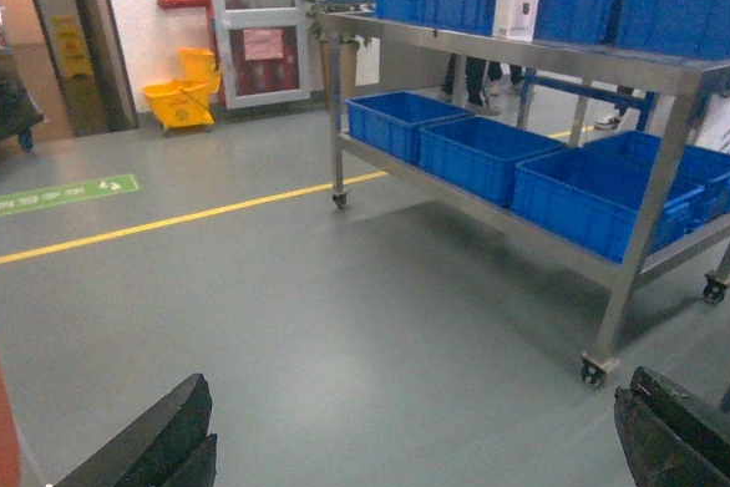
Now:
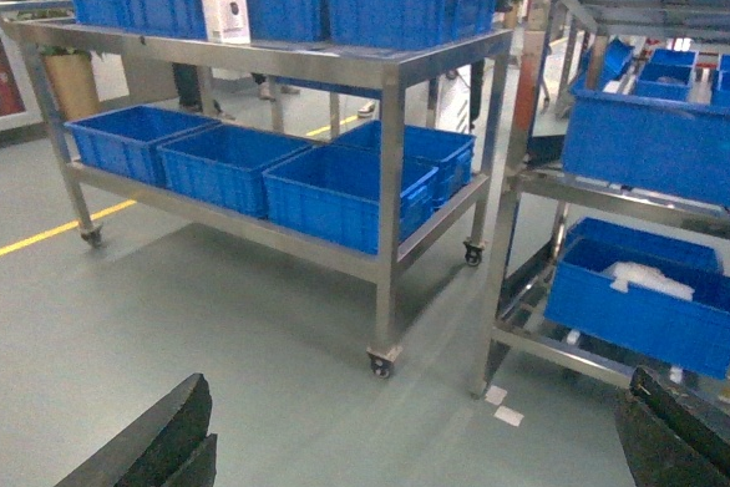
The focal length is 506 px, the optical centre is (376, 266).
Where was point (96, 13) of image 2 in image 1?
[392, 8]
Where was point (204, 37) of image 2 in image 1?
[489, 34]
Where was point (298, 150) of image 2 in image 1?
[550, 148]
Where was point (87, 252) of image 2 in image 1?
[333, 211]
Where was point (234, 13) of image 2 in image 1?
[525, 12]
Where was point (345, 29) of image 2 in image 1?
[635, 33]
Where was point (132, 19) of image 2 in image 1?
[423, 14]
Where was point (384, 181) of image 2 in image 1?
[651, 188]
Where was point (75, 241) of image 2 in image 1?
[326, 200]
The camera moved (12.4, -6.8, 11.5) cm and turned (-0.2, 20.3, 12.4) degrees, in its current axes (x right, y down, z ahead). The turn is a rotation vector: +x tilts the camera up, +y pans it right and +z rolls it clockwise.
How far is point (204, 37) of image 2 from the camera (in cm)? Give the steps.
Same point in image 1: (489, 34)
Lens distortion: small
Corrected for the turn = (489, 34) rotated by (0.2, -20.3, -12.4) degrees = (256, 32)
Shift in x = 256 - 204 = 52 px
Pixels from centre = 256 - 376 = -120 px
Depth = (focal length * move right - pixels from centre * move ahead) / shift = (506 * 12.4 - (-120) * 11.5) / 52 = (6274.4 - (-1380)) / 52 = 7654.4 / 52 = 147.2 cm
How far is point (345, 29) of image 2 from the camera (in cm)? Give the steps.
Same point in image 1: (635, 33)
Lens distortion: small
Corrected for the turn = (635, 33) rotated by (0.2, -20.3, -12.4) degrees = (389, 24)
Shift in x = 389 - 345 = 44 px
Pixels from centre = 389 - 376 = 13 px
Depth = (focal length * move right - pixels from centre * move ahead) / shift = (506 * 12.4 - 13 * 11.5) / 44 = (6274.4 - 149.5) / 44 = 6124.9 / 44 = 139.2 cm
